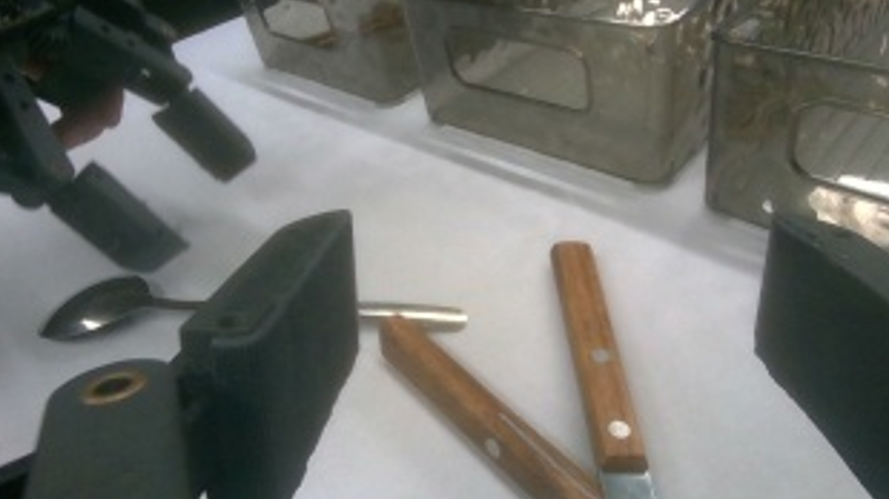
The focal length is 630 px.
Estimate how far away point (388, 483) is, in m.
0.18
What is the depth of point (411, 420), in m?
0.20
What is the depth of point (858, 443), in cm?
7.8
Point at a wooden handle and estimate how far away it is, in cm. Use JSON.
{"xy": [563, 488], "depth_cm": 16.1}
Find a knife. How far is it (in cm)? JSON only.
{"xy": [617, 443], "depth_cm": 16.6}
